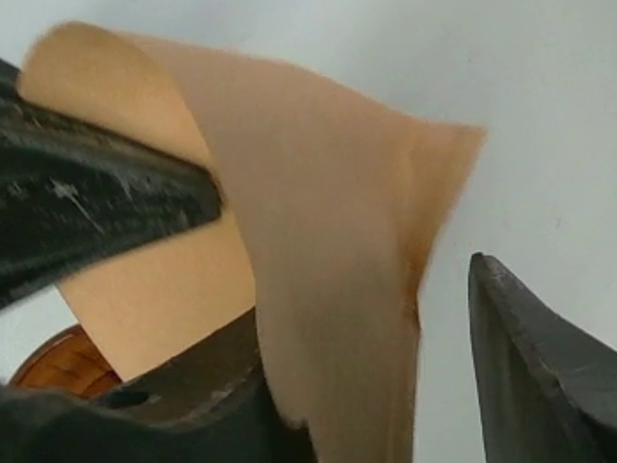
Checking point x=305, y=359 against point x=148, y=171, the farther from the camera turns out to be point x=148, y=171.
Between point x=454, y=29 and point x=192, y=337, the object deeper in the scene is point x=454, y=29.
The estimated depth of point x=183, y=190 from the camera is 150 millimetres.
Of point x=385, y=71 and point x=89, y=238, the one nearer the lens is point x=89, y=238.
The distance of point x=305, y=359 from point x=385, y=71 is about 514 millimetres.
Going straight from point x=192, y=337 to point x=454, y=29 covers 494 millimetres.
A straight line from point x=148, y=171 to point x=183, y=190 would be 9 millimetres long.
